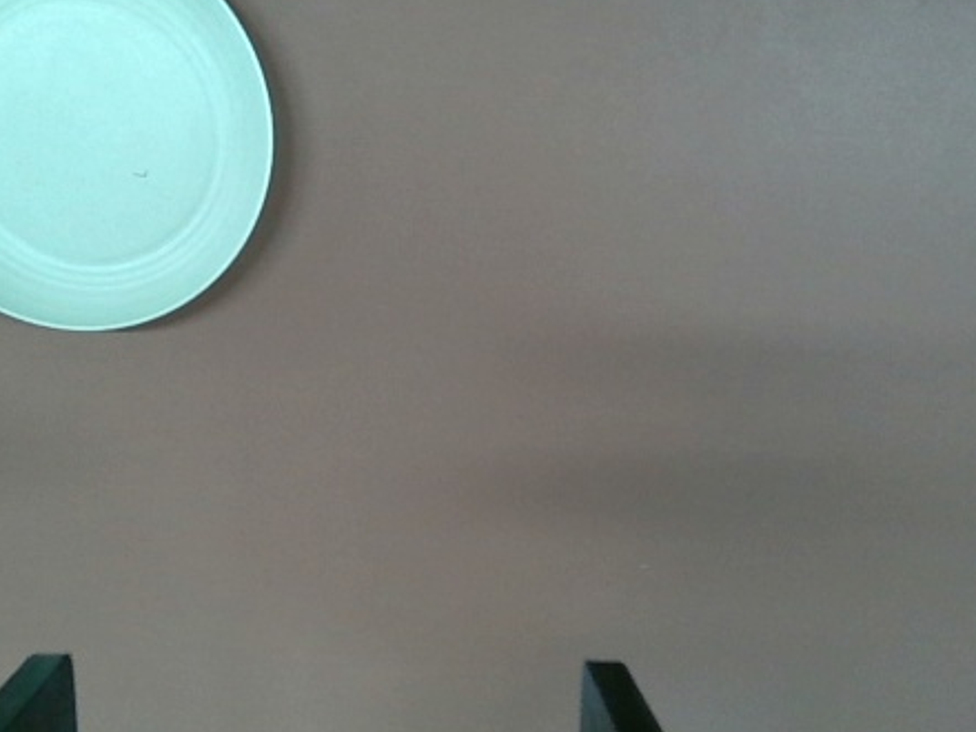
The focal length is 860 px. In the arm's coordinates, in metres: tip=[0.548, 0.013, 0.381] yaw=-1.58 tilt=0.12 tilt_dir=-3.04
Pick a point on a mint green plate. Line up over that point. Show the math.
Mint green plate: pixel (69, 134)
Where the gripper would land: (361, 318)
Error right in the picture ≈ -0.168 m
Error up in the picture ≈ 0.112 m
Picture right, in the arm's axes = (cos(yaw), sin(yaw)) = (cos(-1.58), sin(-1.58)) = (-0.009, -1.000)
Picture up, in the arm's axes = (-sin(yaw), cos(yaw)) = (1.000, -0.009)
Move = error right × picture right + error up × picture up = -0.168 × (-0.009, -1.000) + 0.112 × (1.000, -0.009) = (0.114, 0.167) m
Goal = tip + move = (0.548, 0.013) + (0.114, 0.167) = (0.662, 0.180) m
Distance to move = √(0.114² + 0.167²) = 0.202 m
Already lined up (within 0.02 m)? 0.202 ≥ 0.02, so no
